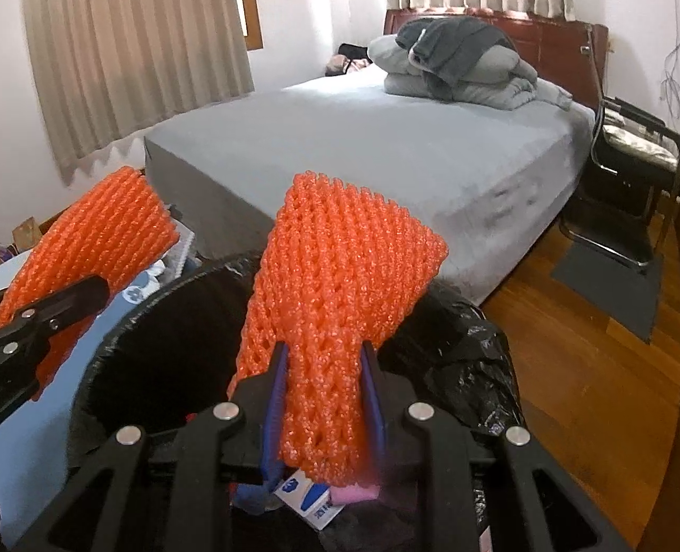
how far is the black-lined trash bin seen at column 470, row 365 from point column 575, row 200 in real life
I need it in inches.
66.2 inches.
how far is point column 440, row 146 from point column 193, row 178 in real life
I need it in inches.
28.5 inches.
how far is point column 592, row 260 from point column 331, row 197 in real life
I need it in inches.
52.6 inches.
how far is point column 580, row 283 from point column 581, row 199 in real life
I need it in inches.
28.7 inches.
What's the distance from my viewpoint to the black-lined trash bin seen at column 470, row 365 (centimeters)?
19.9 centimeters.
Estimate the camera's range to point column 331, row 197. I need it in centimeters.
16.3 centimeters.
